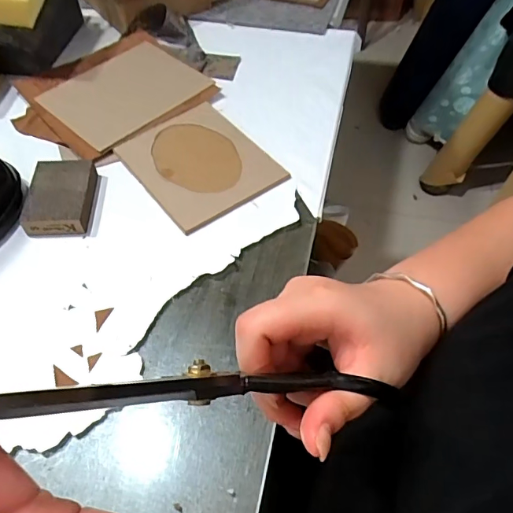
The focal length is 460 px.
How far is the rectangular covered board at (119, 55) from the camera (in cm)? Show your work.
Edges: (23, 134), (189, 67)
True size ~ 26.0 cm
Size in pixels = sqrt((189 - 23)**2 + (134 - 67)**2) = 179 px
Distance = focal length * true size / size in pixels = 460 * 26.0 / 179 = 66.8 cm
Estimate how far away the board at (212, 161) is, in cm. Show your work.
Edges: (114, 150), (289, 177)
True size ~ 21.8 cm
Size in pixels = sqrt((289 - 114)**2 + (177 - 150)**2) = 177 px
Distance = focal length * true size / size in pixels = 460 * 21.8 / 177 = 56.7 cm
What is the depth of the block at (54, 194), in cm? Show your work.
Edges: (25, 198), (95, 198)
True size ~ 8.3 cm
Size in pixels = 95 - 25 = 70 px
Distance = focal length * true size / size in pixels = 460 * 8.3 / 70 = 54.5 cm
